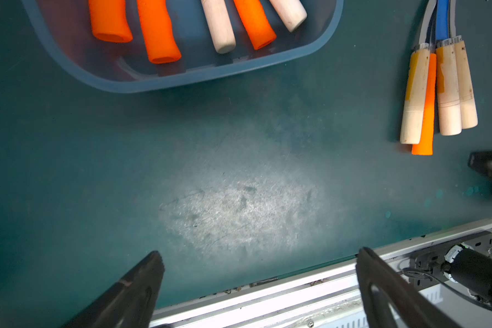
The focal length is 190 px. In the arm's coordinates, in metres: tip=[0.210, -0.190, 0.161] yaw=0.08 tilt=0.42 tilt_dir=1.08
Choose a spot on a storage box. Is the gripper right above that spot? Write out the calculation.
Storage box: at (190, 77)
Where the gripper would land: (225, 188)
Gap right in the image ≈ -0.033 m
Gap up in the image ≈ 0.109 m
Image right, in the arm's axes = (cos(yaw), sin(yaw)) = (cos(0.08), sin(0.08)) = (0.997, 0.080)
Image up, in the arm's axes = (-sin(yaw), cos(yaw)) = (-0.080, 0.997)
Move = gap right * image right + gap up * image up = -0.033 * (0.997, 0.080) + 0.109 * (-0.080, 0.997) = (-0.042, 0.106) m
Target = tip + move = (0.210, -0.190) + (-0.042, 0.106) = (0.168, -0.084) m
Distance to move = sqrt((-0.042)^2 + 0.106^2) = 0.114 m
Lined up (within 0.02 m)? 0.114 >= 0.02, so no
